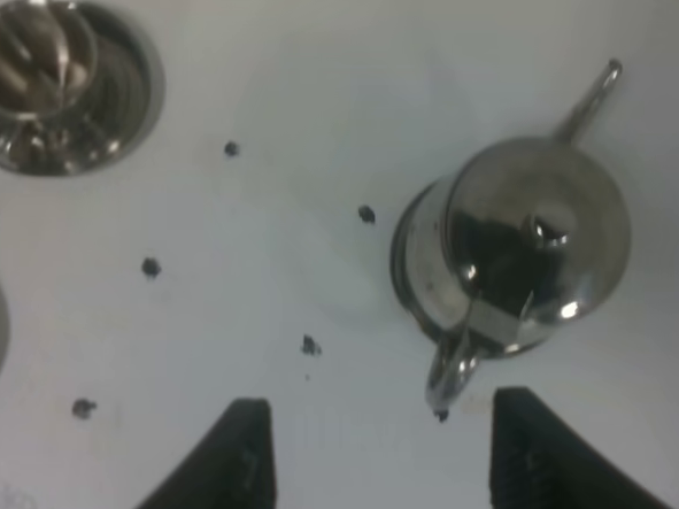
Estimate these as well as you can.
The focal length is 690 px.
Query: For the spot at (533, 2) and the spot at (579, 301), whose distance to the camera is larger?
Result: The spot at (533, 2)
Query: What's the depth of the spot at (563, 195) in this frame?
Result: 256mm
Query: Compute the depth of the spot at (176, 298) in camera coordinates.
Result: 342mm
Query: Estimate how far from the lens the spot at (148, 378) is.
Result: 334mm
Query: Estimate, in the real 3D scene, the distance from the spot at (210, 220) to the spot at (148, 378).
Result: 83mm
Query: How far is the spot at (309, 116) from me, looking through this camera?
Result: 366mm
